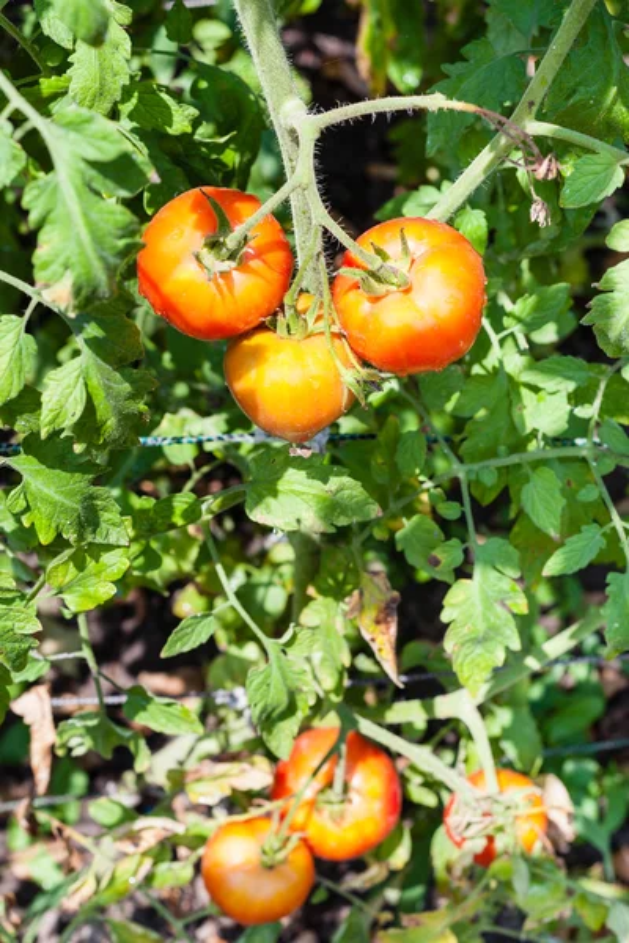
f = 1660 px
Question: Need the leaf with brown spot near (378,618)'s length. [millimetres] Format: JSON
Answer: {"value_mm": 68}

Question: width of the serrated green leaf near (304,494)? [millimetres] Format: JSON
Answer: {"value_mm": 38}

Question: How long is the cluster of tomatoes near (308,354) at its longest point? [millimetres] Format: JSON
Answer: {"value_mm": 152}

